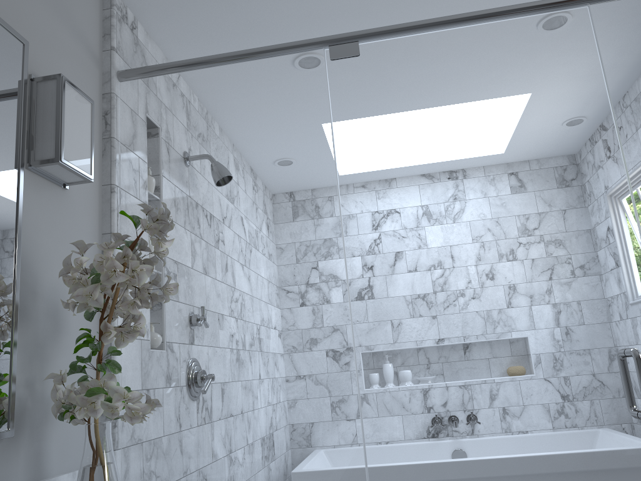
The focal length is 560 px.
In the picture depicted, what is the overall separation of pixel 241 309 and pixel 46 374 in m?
4.19

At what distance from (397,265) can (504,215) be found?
1.33m

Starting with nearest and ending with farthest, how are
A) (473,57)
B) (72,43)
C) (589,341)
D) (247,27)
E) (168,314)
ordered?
(72,43), (247,27), (168,314), (589,341), (473,57)

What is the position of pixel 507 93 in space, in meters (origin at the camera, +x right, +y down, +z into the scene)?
(2.01, -1.58, 5.96)

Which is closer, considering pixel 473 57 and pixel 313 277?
pixel 473 57

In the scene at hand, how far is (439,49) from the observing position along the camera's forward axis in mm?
5889

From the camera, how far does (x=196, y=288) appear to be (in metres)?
5.23

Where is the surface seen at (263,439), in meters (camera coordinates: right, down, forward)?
(-0.52, 1.81, 5.04)

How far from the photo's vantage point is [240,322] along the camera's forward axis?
5463 millimetres

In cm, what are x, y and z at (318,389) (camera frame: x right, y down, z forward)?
(-2, 154, 574)

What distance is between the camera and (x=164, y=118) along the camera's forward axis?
599 centimetres

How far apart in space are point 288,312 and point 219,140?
2.14 meters

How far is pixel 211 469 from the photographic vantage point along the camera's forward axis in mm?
4336

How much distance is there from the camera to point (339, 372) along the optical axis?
5770 millimetres

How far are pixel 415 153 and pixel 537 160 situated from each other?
4.66ft

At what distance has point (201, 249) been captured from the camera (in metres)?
5.51

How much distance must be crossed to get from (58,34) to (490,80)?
5.12 meters

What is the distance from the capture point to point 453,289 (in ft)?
19.5

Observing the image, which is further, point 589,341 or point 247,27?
point 589,341

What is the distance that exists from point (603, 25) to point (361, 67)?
96.6 inches

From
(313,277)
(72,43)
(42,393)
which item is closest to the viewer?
(42,393)

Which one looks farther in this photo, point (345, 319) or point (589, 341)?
point (345, 319)

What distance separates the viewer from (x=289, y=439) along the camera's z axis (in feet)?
18.3
